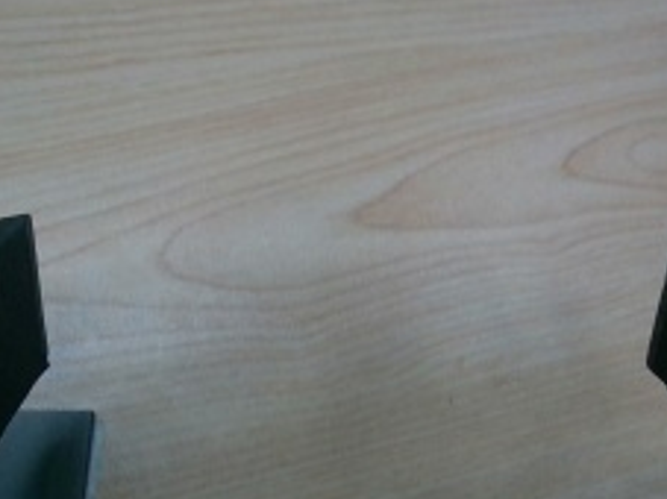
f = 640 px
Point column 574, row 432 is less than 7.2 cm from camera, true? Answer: no
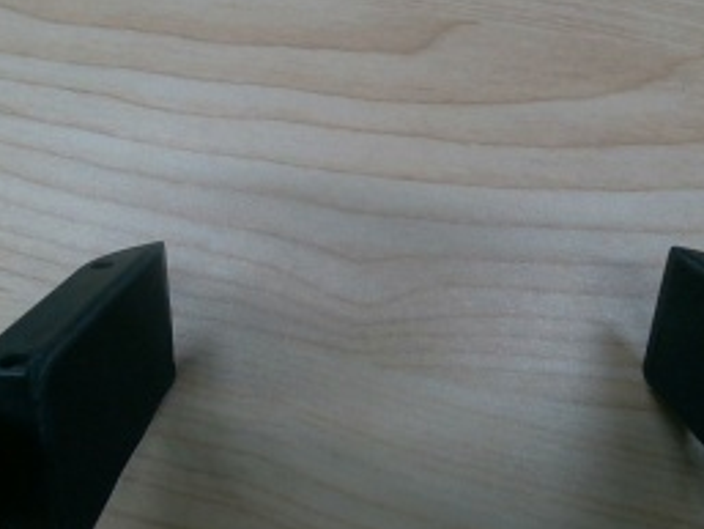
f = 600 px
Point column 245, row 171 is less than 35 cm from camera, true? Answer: yes
